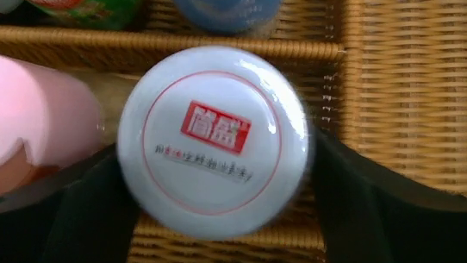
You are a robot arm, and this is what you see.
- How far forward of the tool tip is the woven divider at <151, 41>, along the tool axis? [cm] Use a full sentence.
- The remaining forward travel before the fingers are even with the woven divider at <151, 41> is 4.0 centimetres.
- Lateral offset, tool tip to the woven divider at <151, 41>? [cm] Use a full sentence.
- Taken left-right from the claw, the woven divider at <151, 41> is located 3.6 centimetres left.
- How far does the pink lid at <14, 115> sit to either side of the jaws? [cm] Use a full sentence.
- Seen from the wrist camera, the pink lid at <14, 115> is offset from the fingertips by 5.9 centimetres left.
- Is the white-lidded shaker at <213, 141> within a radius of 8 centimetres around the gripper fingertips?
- Yes
